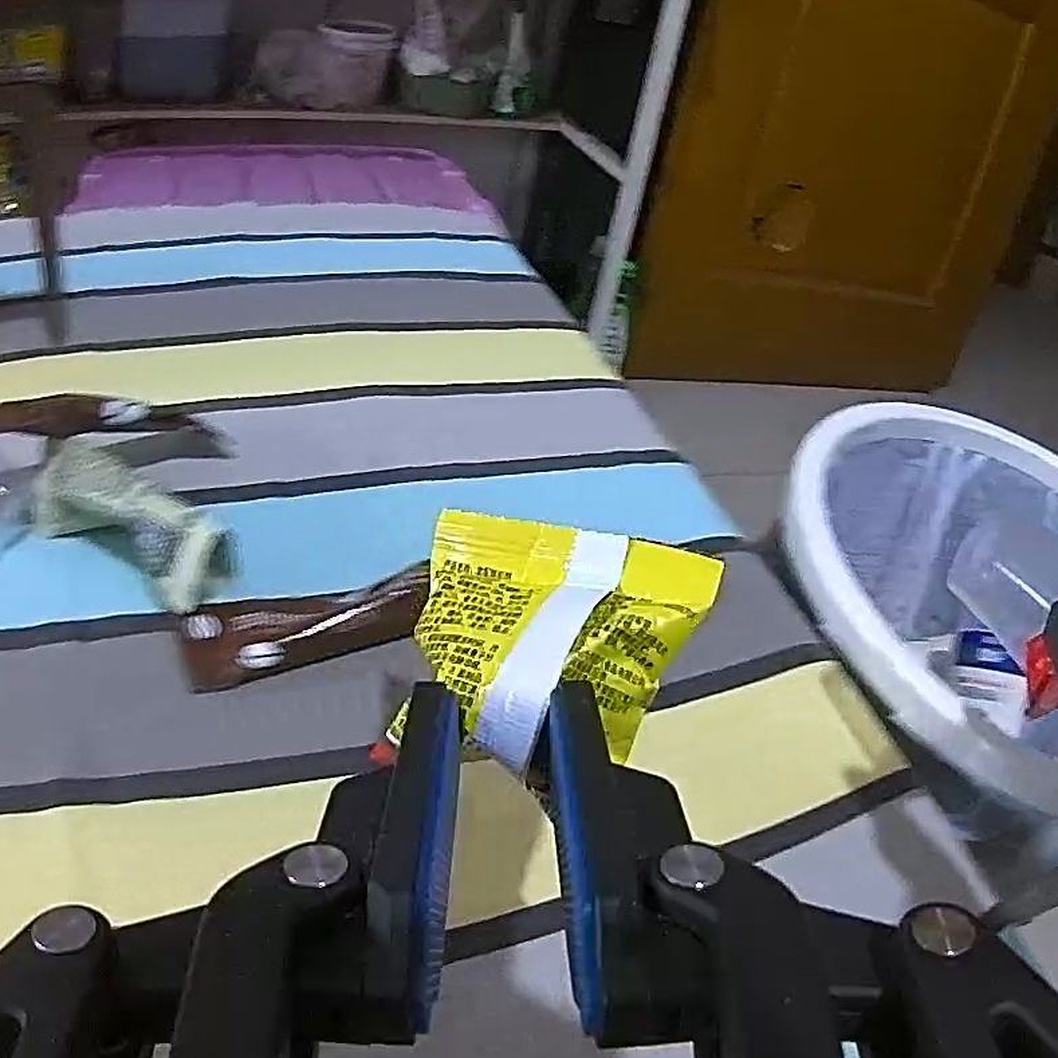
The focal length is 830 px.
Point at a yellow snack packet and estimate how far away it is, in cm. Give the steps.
Pixel: (529, 608)
Edge pixels: (415, 623), (661, 673)
Apparent span = sqrt((661 - 415)**2 + (673 - 623)**2) = 251 px
Real span ~ 4.2 cm
Depth = focal length * real span / apparent span = 830 * 4.2 / 251 = 13.9 cm
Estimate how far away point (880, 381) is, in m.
1.55
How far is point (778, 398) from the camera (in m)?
1.45
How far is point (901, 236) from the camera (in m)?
1.33
